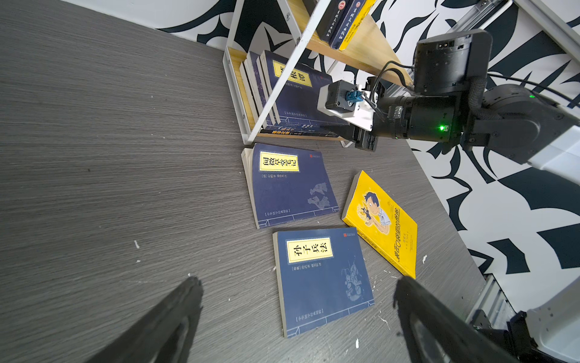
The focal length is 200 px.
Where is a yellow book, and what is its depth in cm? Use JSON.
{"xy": [385, 226], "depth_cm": 47.3}
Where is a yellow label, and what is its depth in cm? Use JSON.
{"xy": [315, 248], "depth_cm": 35.1}
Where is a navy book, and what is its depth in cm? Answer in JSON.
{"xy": [325, 290], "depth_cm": 32.8}
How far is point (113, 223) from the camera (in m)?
0.231
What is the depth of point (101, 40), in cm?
31.9
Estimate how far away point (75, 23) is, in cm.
30.8
